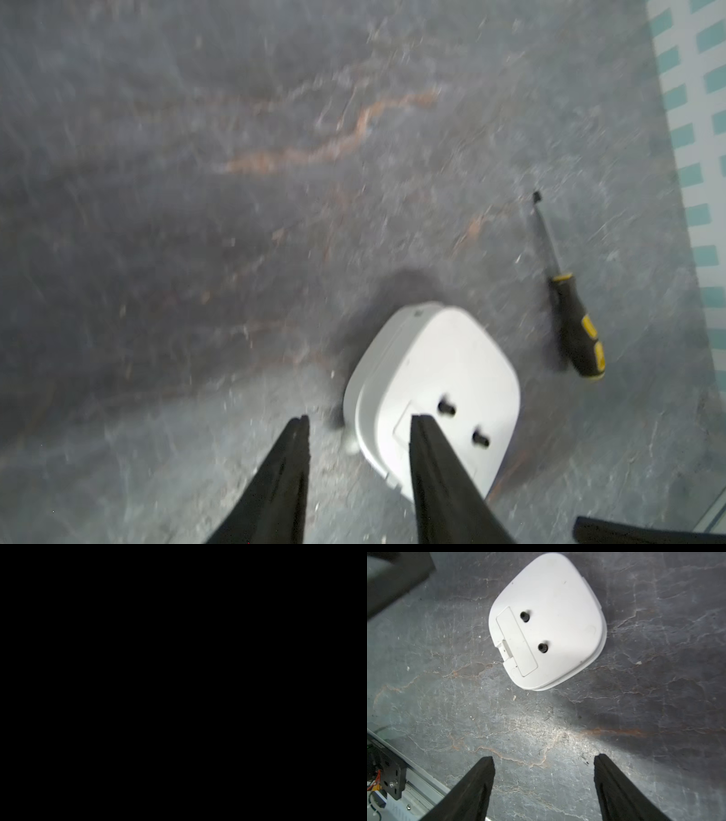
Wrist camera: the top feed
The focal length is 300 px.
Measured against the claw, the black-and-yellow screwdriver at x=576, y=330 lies right.
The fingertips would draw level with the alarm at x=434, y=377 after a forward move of six centimetres.
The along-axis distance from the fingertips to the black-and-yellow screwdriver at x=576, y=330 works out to fourteen centimetres.
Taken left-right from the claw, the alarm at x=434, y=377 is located four centimetres to the right.
